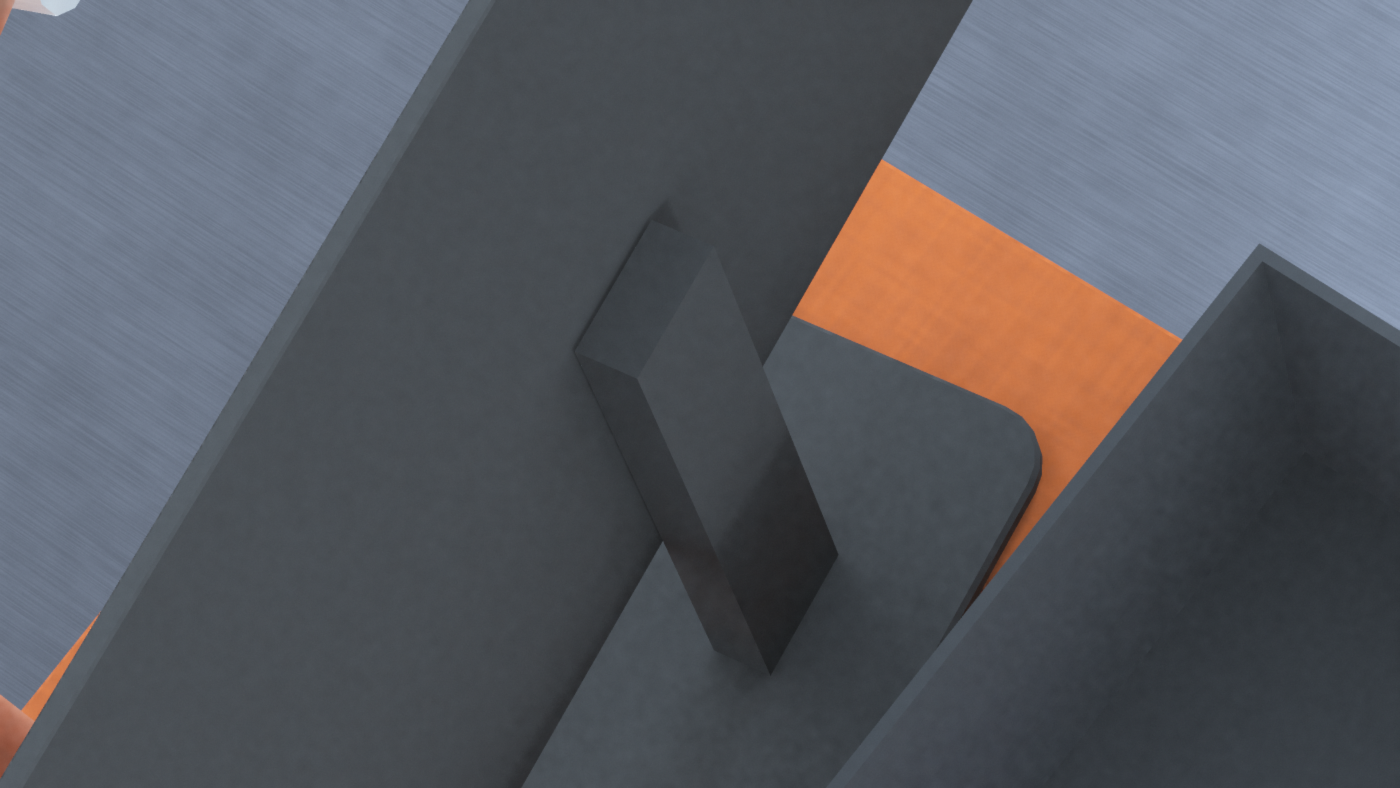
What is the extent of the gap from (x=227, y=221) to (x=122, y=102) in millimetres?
99

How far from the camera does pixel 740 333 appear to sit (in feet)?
7.192

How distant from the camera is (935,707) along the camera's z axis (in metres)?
2.194

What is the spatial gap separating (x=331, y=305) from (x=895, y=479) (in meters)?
0.488

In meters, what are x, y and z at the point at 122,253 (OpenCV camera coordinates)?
(-0.310, -0.075, 3.336)

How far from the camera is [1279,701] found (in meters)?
2.328

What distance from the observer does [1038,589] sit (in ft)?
7.264

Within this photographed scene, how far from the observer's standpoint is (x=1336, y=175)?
3225mm

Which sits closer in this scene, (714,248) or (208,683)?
(208,683)

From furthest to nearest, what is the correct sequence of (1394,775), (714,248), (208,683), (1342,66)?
(1342,66), (1394,775), (714,248), (208,683)

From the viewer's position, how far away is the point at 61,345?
3.319 metres

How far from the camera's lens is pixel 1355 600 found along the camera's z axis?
2.339 meters

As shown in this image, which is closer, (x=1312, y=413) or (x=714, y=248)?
(x=714, y=248)

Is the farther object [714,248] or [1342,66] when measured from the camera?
[1342,66]

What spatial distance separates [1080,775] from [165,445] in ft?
3.443

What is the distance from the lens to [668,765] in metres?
2.354

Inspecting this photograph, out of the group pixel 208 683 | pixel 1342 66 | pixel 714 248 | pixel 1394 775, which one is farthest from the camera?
pixel 1342 66

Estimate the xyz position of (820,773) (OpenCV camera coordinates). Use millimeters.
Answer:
(45, 143, 2341)

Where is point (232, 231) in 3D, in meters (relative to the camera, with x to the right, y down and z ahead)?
(-0.250, -0.087, 3.329)

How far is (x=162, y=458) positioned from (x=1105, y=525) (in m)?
1.129

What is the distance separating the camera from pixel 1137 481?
223.7 cm

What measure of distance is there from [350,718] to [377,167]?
228 millimetres

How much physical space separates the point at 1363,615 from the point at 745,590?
236mm
